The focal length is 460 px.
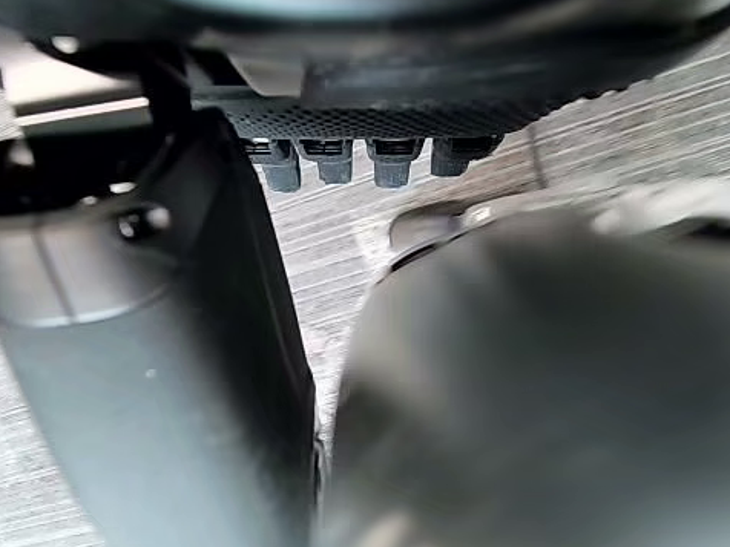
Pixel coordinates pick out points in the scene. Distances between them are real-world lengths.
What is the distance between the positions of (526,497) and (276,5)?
0.066 meters

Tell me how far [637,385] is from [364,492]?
0.148ft

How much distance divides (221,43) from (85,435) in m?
0.047

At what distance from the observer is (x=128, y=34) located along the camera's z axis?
0.157ft

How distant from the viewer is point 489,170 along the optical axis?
1.998ft

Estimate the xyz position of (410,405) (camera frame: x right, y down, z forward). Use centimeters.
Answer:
(0.8, 2.3, 8.2)

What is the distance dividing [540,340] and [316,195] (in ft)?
1.884

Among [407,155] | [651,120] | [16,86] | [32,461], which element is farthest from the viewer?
[32,461]

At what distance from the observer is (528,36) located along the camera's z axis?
5.1 centimetres

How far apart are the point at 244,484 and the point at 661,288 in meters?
0.069

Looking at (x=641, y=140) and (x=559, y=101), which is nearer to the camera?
(x=559, y=101)

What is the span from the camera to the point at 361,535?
0.232ft

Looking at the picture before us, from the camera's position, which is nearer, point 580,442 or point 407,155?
point 580,442

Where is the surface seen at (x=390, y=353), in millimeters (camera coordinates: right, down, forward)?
(5, 16, 91)

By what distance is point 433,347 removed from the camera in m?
0.083

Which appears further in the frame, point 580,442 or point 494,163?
point 494,163

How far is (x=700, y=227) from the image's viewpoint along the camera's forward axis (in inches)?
4.12

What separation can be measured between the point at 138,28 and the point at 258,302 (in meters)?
0.034

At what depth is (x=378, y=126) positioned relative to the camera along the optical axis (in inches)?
3.32

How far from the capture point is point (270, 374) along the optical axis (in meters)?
0.064

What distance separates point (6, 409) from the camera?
740 mm

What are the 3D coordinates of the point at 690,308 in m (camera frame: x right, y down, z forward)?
(0.050, 0.005, 0.070)

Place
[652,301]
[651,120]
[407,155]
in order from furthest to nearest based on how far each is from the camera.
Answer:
1. [651,120]
2. [407,155]
3. [652,301]
